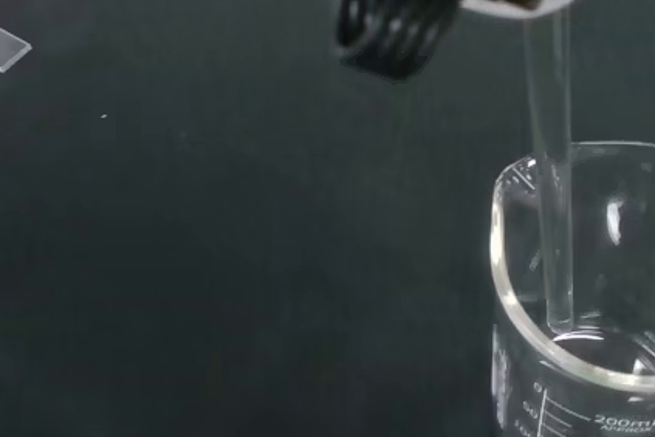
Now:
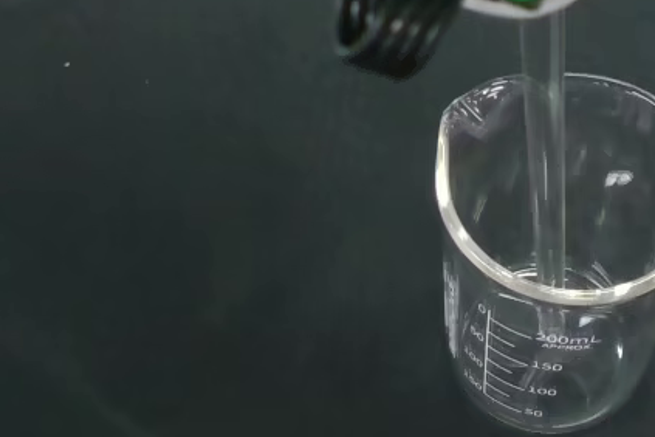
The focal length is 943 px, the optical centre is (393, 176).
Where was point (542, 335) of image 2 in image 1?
[601, 417]
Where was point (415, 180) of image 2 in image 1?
[456, 237]
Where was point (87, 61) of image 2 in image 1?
[123, 112]
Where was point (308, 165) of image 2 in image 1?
[347, 220]
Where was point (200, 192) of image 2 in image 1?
[237, 248]
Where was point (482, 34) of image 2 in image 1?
[522, 86]
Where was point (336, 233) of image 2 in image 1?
[376, 292]
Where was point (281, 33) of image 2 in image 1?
[317, 83]
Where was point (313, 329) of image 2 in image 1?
[353, 393]
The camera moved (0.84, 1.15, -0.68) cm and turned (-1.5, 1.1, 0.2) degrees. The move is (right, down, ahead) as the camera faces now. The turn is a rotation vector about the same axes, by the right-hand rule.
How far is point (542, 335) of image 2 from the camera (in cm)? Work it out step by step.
Same point in image 1: (601, 417)
Lens distortion: small
With the camera's turn undone = (601, 417) rotated by (1.5, -1.1, -0.2) degrees = (582, 389)
Shift in y = 389 - 335 = 54 px
Pixels from centre = 389 - 176 = 213 px
Depth = (focal length * move down - pixels from centre * move ahead) / shift = (943 * 1.15 - 213 * (-0.68)) / 54 = (1084.45 - (-144.84)) / 54 = 1229.29 / 54 = 22.8 cm
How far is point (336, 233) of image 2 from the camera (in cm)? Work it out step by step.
Same point in image 1: (376, 292)
Lens distortion: small
With the camera's turn undone = (376, 292) rotated by (1.5, -1.1, -0.2) degrees = (358, 267)
Shift in y = 267 - 233 = 34 px
Pixels from centre = 267 - 176 = 91 px
Depth = (focal length * move down - pixels from centre * move ahead) / shift = (943 * 1.15 - 91 * (-0.68)) / 34 = (1084.45 - (-61.88)) / 34 = 1146.33 / 34 = 33.7 cm
